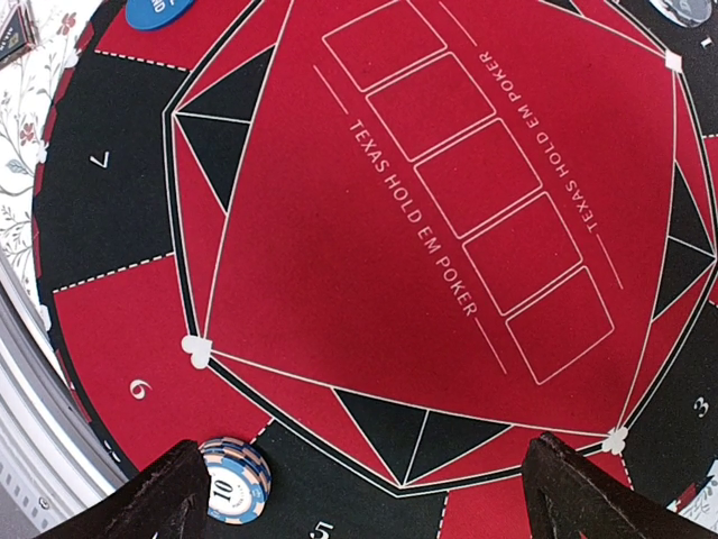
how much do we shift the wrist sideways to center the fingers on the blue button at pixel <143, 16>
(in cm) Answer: left 11.9
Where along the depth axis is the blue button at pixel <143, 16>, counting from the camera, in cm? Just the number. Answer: 15.3
